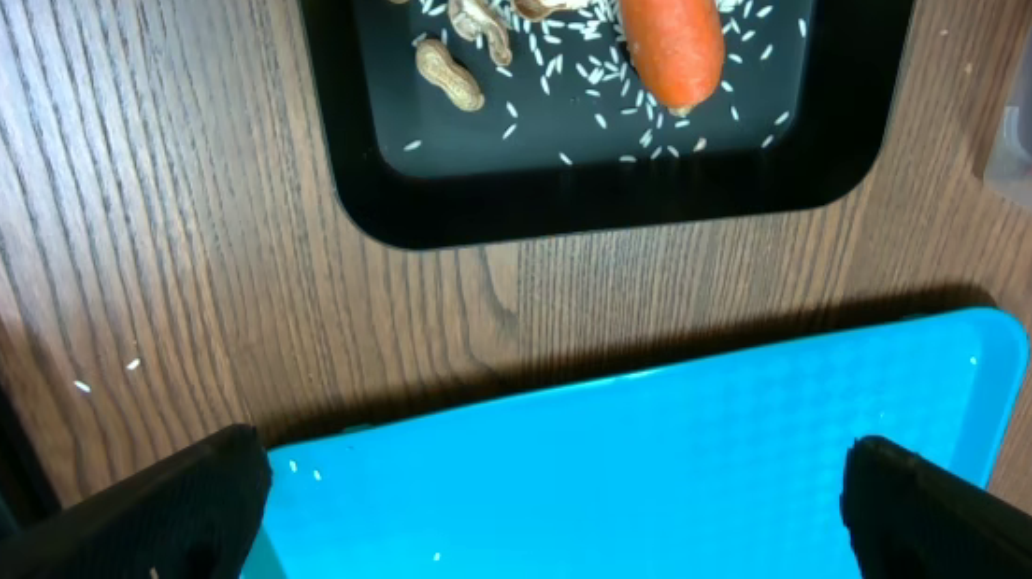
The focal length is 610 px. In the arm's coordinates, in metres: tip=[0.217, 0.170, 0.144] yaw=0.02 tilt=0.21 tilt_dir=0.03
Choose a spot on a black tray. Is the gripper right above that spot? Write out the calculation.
Black tray: pixel (487, 189)
Where the gripper would land: (473, 161)
Gap right in the picture ≈ 0.004 m
Gap up in the picture ≈ -0.009 m
Picture right, in the arm's axes = (cos(yaw), sin(yaw)) = (cos(0.02), sin(0.02)) = (1.000, 0.020)
Picture up, in the arm's axes = (-sin(yaw), cos(yaw)) = (-0.020, 1.000)
Move = gap right × picture right + gap up × picture up = 0.004 × (1.000, 0.020) + (-0.009) × (-0.020, 1.000) = (0.004, -0.009) m
Target = tip + move = (0.217, 0.170) + (0.004, -0.009) = (0.221, 0.161) m
Distance to move = √(0.004² + (-0.009)²) = 0.010 m
Lined up (within 0.02 m)? 0.010 < 0.02, so yes
